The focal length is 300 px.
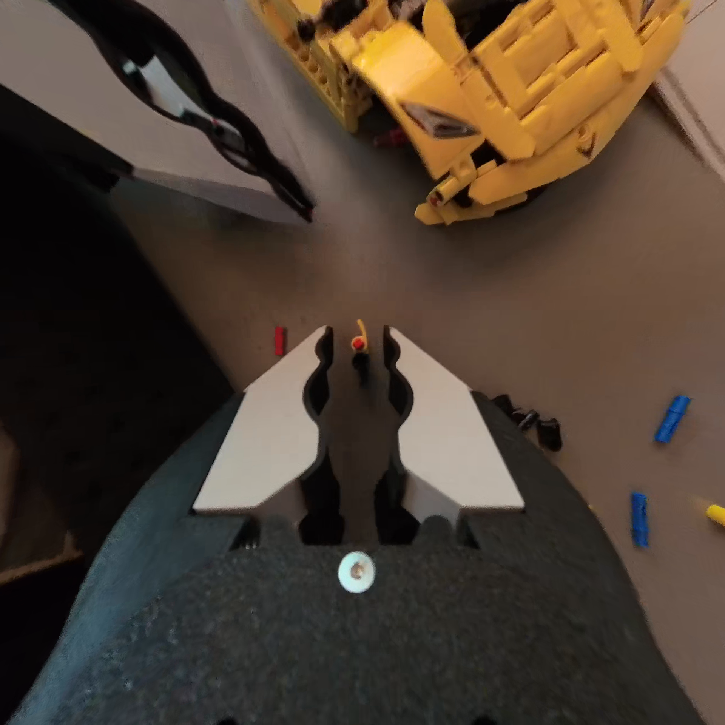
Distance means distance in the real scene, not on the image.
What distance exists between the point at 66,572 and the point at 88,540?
31 mm

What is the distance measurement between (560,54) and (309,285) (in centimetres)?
14.0

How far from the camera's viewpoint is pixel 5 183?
0.160 metres

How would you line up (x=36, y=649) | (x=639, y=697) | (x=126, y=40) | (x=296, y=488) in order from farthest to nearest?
(x=36, y=649)
(x=126, y=40)
(x=296, y=488)
(x=639, y=697)

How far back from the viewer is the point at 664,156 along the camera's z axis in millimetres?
149

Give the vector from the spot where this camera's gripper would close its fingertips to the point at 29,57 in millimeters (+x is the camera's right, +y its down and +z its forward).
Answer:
(-87, -65, -72)

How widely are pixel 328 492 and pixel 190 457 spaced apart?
10.2 cm

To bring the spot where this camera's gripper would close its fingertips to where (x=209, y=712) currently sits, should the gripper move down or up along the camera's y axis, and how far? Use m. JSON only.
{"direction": "down", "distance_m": 0.058}

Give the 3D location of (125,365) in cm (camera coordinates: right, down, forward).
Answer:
(-11.9, 0.2, 15.3)

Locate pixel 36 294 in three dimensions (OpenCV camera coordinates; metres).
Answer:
(-0.167, -0.035, 0.156)

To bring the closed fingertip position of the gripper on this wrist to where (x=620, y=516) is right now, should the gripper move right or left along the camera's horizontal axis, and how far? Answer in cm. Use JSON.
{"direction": "right", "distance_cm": 12.8}

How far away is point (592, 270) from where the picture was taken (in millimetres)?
153

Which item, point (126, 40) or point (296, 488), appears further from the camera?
point (126, 40)

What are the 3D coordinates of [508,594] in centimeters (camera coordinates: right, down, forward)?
(2.2, 3.6, 4.7)

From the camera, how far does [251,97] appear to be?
0.348ft

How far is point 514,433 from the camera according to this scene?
0.080 m

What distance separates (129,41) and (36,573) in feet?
0.775

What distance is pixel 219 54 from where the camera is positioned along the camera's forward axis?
9.8cm

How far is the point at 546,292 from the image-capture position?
0.508ft

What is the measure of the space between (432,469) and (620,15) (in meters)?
0.181

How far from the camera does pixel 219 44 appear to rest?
9.7 cm

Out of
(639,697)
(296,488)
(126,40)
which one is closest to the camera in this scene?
(639,697)

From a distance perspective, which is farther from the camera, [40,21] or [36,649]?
[36,649]

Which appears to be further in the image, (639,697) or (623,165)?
(623,165)

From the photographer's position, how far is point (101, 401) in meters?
0.152

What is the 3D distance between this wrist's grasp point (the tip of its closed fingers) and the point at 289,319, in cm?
4.4

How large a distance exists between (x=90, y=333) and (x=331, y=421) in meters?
0.130
